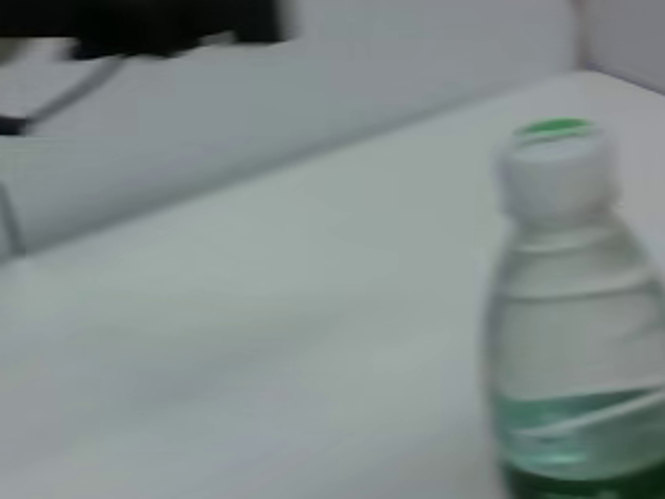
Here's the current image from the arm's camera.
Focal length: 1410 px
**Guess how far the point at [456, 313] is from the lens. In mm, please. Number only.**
695

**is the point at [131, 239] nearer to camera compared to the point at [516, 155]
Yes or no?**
No

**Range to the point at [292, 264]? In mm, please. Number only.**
786

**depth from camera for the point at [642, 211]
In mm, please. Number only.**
756

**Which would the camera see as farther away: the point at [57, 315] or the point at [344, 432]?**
point at [57, 315]

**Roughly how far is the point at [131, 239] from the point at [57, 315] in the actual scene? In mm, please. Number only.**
98

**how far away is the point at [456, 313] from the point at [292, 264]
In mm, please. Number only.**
125

